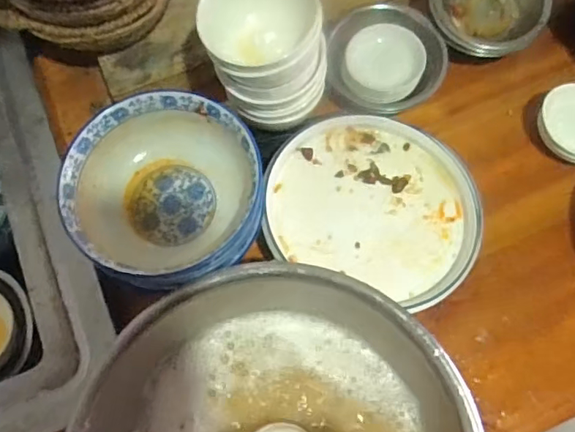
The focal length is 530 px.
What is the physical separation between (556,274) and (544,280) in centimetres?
1.5

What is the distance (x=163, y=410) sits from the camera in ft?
1.769

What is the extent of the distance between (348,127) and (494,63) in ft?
0.814

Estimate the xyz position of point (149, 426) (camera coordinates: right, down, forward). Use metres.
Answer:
(-0.139, 0.212, 0.535)

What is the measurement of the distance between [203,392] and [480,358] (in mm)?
305

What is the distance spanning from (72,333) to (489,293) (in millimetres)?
463

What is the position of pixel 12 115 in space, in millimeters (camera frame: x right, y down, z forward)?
(-330, -121, 637)

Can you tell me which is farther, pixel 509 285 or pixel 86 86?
pixel 86 86

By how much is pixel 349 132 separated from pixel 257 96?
0.126 m

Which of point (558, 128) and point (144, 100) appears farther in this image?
point (558, 128)

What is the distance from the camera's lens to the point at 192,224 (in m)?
0.567

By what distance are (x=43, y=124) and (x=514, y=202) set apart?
572mm

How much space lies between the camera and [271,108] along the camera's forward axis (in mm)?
614

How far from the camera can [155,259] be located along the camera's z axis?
1.759 ft

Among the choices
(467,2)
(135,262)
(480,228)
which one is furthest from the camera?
(467,2)

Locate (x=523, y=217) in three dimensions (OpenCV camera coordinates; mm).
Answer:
(282, 2, 634)

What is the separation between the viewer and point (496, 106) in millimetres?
697

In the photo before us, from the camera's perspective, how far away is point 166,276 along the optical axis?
0.502m

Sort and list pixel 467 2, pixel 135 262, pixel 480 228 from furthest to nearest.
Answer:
1. pixel 467 2
2. pixel 480 228
3. pixel 135 262

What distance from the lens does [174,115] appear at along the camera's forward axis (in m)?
0.625

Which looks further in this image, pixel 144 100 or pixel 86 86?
pixel 86 86

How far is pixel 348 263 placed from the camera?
57.9 cm

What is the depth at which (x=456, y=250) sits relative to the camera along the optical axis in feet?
1.954
